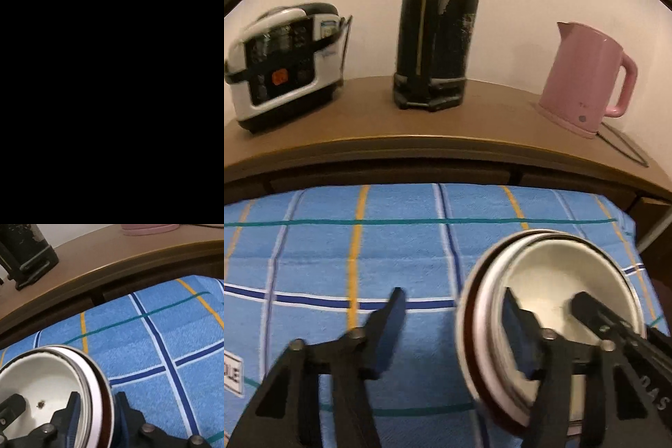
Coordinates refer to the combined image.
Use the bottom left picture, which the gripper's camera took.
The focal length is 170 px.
**Based on this photo, what's the distance between the point at column 7, row 380 and the point at column 98, row 278 in cm? No need to be exact. Don't use digits.**
Nineteen centimetres.

**Compute the norm of the vector from the point at column 31, row 378 to the point at column 195, row 288. (Unit: cm) No need to be exact. Don't use digits.**
Twenty-three centimetres.

**Which has more distance from the camera: the point at column 76, row 308 or the point at column 183, row 422?**
The point at column 76, row 308.

**Need the farther of the point at column 98, row 278 and the point at column 31, row 378 from the camera.**
The point at column 98, row 278.

**Which is nearer to the camera, would you say: the point at column 7, row 380 or the point at column 195, row 288?**
The point at column 7, row 380.

**What's the length of the vector from the point at column 76, row 308 to the point at column 183, row 422 in cm? No need to be exact. Don't use digits.**
Twenty-three centimetres.

**What distance separates the point at column 0, row 379 from the camera in cm? No need to be exact. Don't use digits.**
Twelve centimetres.

